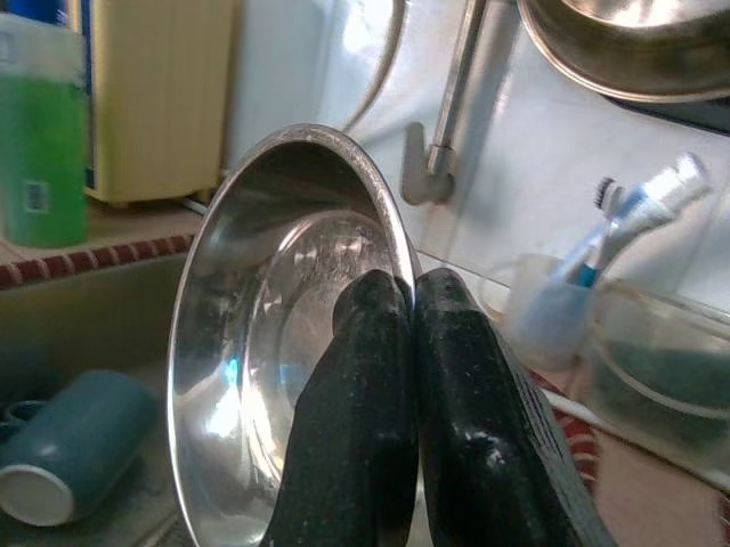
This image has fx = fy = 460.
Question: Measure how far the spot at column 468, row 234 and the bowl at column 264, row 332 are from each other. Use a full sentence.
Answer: A string stretched from the spot at column 468, row 234 to the bowl at column 264, row 332 would measure 11.7 inches.

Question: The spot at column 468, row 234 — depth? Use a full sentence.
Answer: The range from the camera to the spot at column 468, row 234 is 18.0 inches.

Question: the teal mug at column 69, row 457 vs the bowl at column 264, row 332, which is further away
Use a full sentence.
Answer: Between the teal mug at column 69, row 457 and the bowl at column 264, row 332, the one lying at greater depth is the teal mug.

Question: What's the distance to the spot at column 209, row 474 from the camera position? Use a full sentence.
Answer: The image puts the spot at column 209, row 474 at a depth of 7.3 inches.

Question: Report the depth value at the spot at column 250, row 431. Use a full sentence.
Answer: Measured from the camera, the spot at column 250, row 431 is 7.7 inches away.

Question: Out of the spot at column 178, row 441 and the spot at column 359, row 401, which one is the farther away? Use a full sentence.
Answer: For the spot at column 178, row 441 versus the spot at column 359, row 401, the deeper object is the spot at column 178, row 441.

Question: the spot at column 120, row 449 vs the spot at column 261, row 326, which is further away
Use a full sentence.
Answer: Of the spot at column 120, row 449 and the spot at column 261, row 326, the more remote from the camera is the spot at column 120, row 449.

